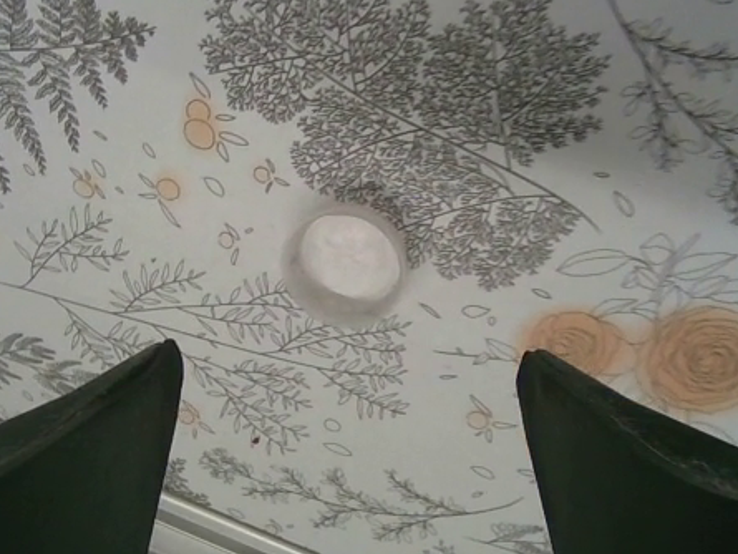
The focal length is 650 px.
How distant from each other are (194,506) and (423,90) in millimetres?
206

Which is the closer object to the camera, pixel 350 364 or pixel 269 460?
pixel 350 364

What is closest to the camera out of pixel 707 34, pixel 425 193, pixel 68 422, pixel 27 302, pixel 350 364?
pixel 68 422

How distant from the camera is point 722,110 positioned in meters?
0.178

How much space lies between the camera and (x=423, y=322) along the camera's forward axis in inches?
8.85

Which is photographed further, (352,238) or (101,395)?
(352,238)

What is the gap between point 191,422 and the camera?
0.267 metres

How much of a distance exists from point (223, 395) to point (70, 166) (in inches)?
4.06

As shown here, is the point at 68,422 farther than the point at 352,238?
No

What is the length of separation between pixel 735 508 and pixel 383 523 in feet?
0.715

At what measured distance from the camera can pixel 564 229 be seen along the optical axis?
0.201 meters

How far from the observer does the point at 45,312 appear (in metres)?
0.261

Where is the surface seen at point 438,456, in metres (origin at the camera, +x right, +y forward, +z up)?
(0.026, 0.247, -0.068)

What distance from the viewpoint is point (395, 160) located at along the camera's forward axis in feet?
0.668

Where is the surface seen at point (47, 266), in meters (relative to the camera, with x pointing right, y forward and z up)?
(-0.125, 0.251, 0.004)

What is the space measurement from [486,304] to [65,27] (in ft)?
0.542

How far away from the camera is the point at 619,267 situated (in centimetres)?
20.2

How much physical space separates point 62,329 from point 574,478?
22.0 cm

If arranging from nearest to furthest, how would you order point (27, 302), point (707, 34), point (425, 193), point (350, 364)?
point (707, 34)
point (425, 193)
point (350, 364)
point (27, 302)

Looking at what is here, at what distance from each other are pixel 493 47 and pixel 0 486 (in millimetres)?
162

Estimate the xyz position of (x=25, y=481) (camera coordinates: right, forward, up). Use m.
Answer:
(-0.042, 0.078, -0.025)

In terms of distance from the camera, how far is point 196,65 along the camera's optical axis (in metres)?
0.205

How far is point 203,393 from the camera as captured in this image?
10.21 inches
